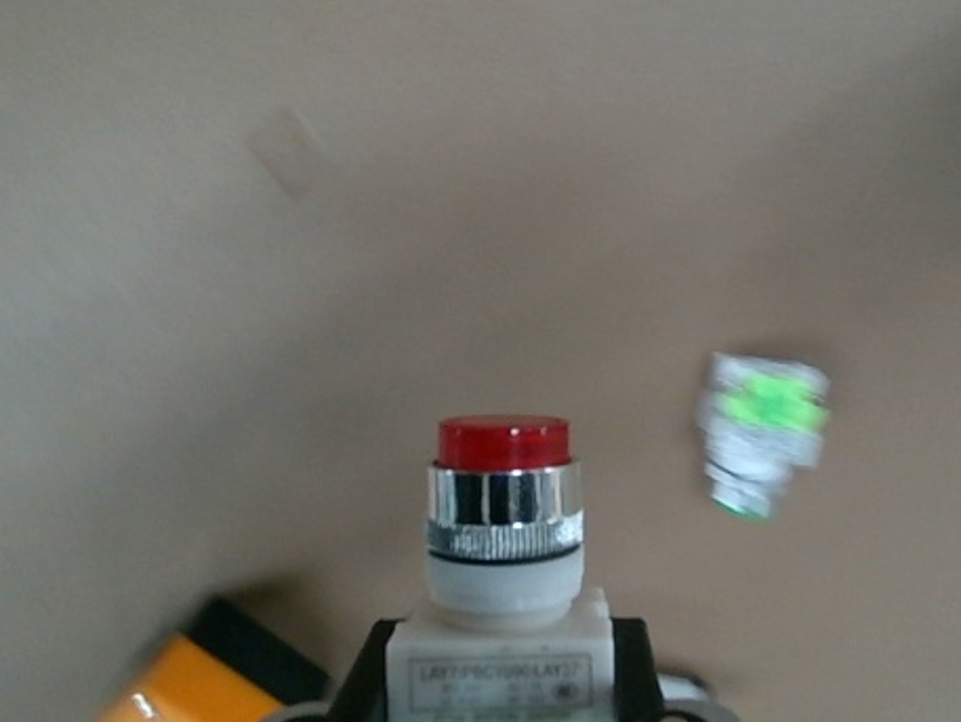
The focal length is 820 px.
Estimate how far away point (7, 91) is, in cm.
29.2
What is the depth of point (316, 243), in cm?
31.3
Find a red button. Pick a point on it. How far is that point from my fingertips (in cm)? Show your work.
Where the fingertips would meet: pixel (510, 664), depth: about 16.4 cm
Red button: pixel (482, 443), depth: about 14.2 cm
Forward = object depth - fingertip depth = 14.2 - 16.4 = -2.2 cm
Right of the fingertips: about -0.3 cm
Down from the fingertips: about -4.7 cm
Distance = sqrt(forward^2 + right^2 + down^2) = sqrt((-2.2)^2 + (-0.3)^2 + (-4.7)^2) = 5.2 cm
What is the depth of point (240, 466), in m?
0.35
